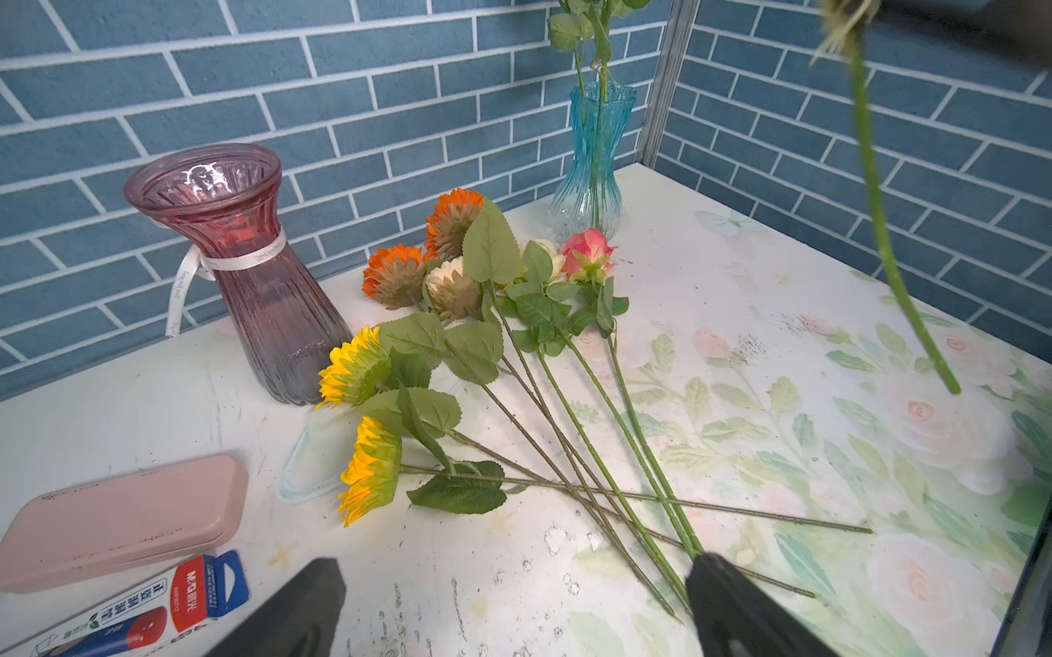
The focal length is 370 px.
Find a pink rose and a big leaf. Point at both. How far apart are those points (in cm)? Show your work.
Pink rose: pixel (586, 249), depth: about 49.3 cm
Big leaf: pixel (491, 247), depth: about 41.7 cm
Difference across the image: about 12.4 cm
Depth difference = 49.3 - 41.7 = 7.6 cm
Distance = sqrt(difference across the image^2 + depth difference^2) = sqrt(12.4^2 + 7.6^2) = 14.5 cm
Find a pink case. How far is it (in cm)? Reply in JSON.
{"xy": [111, 525], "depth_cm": 29.2}
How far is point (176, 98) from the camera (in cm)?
35.3
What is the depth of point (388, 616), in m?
0.28
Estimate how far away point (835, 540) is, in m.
0.32
